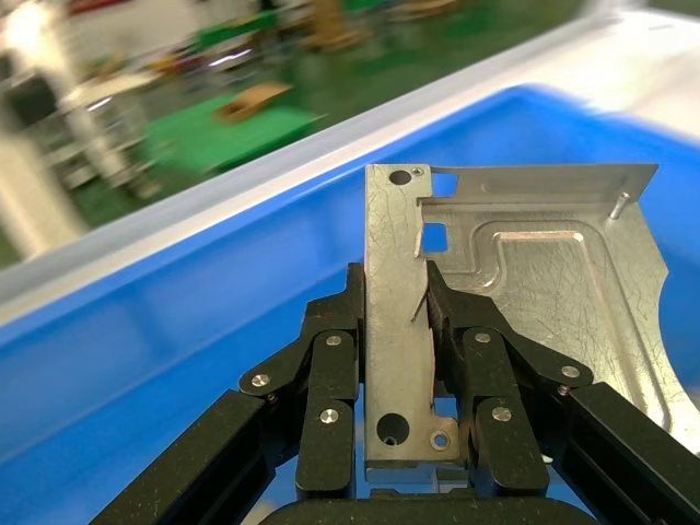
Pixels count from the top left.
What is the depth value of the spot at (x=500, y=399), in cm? about 10.0 cm
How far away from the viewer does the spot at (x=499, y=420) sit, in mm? about 95 mm
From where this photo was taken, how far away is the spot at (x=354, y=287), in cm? about 15.3 cm
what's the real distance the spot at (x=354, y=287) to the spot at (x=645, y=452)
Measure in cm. about 9.0 cm
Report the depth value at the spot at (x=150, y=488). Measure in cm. about 8.1 cm
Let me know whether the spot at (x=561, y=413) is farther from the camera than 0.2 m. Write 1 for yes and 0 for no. 0
